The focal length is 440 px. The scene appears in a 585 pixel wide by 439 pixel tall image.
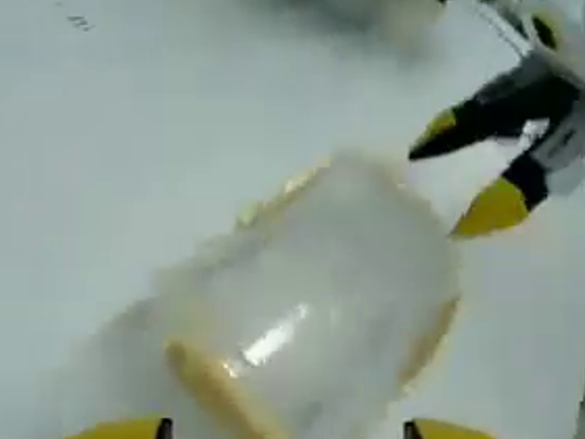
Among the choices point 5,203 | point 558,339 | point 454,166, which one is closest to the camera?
point 5,203

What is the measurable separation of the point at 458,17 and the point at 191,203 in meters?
1.164

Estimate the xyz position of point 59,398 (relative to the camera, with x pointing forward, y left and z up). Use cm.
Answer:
(18.0, 11.3, -8.7)

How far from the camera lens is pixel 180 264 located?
0.853ft

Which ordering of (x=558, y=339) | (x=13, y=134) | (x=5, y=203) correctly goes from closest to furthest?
(x=5, y=203), (x=13, y=134), (x=558, y=339)

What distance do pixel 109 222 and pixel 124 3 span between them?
276 mm

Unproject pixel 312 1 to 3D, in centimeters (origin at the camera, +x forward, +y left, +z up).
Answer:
(57.1, -2.8, 30.8)

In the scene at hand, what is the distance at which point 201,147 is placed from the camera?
1.066 ft

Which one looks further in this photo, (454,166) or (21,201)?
(454,166)

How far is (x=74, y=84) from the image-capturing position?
299mm

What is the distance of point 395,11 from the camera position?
525 millimetres

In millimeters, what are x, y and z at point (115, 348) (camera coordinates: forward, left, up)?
(210, 92, -67)

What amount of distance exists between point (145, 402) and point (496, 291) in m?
0.350

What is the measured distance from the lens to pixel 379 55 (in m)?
0.601

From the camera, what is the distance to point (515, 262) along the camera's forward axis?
0.463 m

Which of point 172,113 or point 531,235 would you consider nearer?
point 172,113

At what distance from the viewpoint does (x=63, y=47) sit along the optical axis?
12.46 inches

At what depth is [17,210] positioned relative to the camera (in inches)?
8.76

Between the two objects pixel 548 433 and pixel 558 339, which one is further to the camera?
pixel 558 339

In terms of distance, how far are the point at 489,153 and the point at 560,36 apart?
16.43 inches

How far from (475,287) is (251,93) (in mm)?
280

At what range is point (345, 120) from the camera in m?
0.448

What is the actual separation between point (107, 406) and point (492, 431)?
0.948ft
